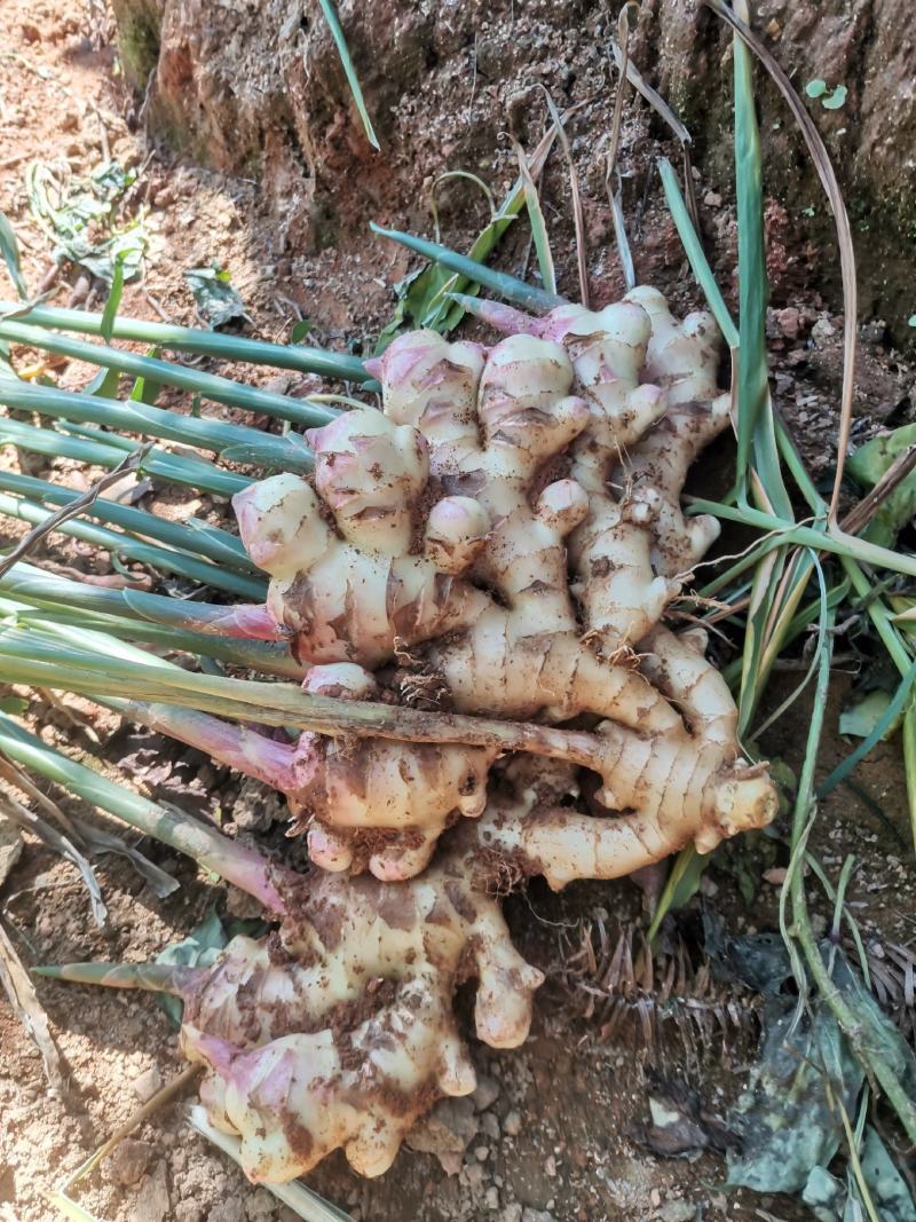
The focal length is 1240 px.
Question: Can you see whether the grass blade near (476, 273) or the purple-tinged stalk base near (223, 742) is farther from the camera? Tell me briefly.
Answer: The grass blade.

Question: At what distance from the camera does the dry plant stem near (134, 1122) appear? Round it. Tell me briefly.
Answer: 40 cm from the camera.

Question: Is the ginger root near (479, 624) less than 30 cm from the camera? Answer yes or no.
Answer: No.

Question: From this vantage point, how far off is pixel (725, 420)? Round it. Tell me briefly.
Answer: That's 41 cm.

Question: please estimate depth for pixel (321, 126)
Round it. Tell me briefly.
Answer: It's 55 cm away.

Question: What's the z-distance of pixel (504, 479) from the camera? Round it. Tell me briefly.
Answer: Around 39 cm.

Question: Let me know the depth of pixel (870, 395). Round it. Tell me briefly.
Answer: Approximately 42 cm.

